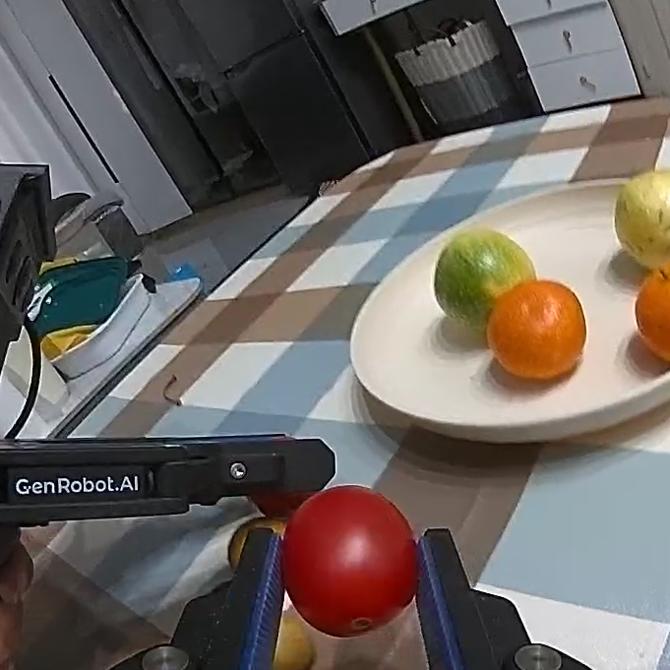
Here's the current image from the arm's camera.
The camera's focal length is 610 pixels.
distant one of the orange at (x=534, y=321), the plate at (x=425, y=365):
the plate
distant one of the red tomato at (x=348, y=552), the green fruit at (x=479, y=263):
the green fruit
Euclidean the red tomato at (x=348, y=552)–the plate at (x=425, y=365):
19.0 centimetres
